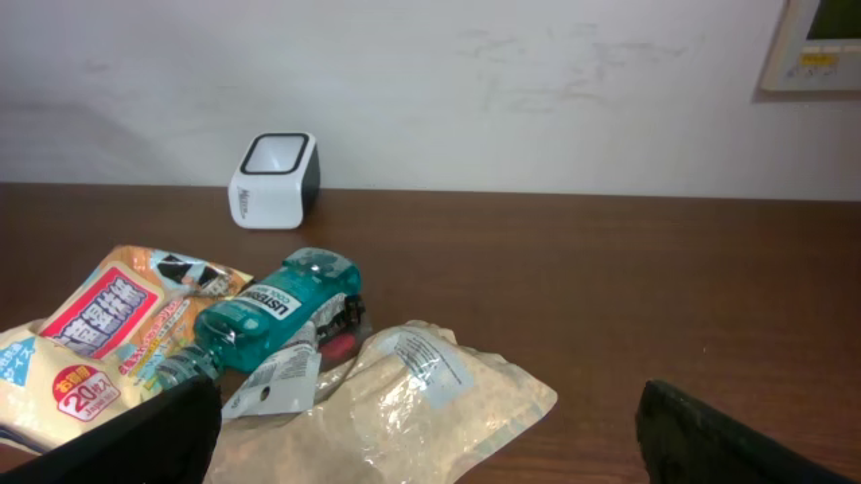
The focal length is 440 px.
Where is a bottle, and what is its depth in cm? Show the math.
Position in the image: (246, 324)
Edges: (162, 382), (351, 262)
Span in the image = sqrt((351 - 162)^2 + (382 - 262)^2) = 224 px
Physical span: about 17.1 cm
Depth = focal length * physical span / span in the image = 440 * 17.1 / 224 = 33.6 cm
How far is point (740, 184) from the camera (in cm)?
57.6
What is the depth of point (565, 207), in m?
0.572
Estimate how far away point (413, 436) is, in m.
0.256
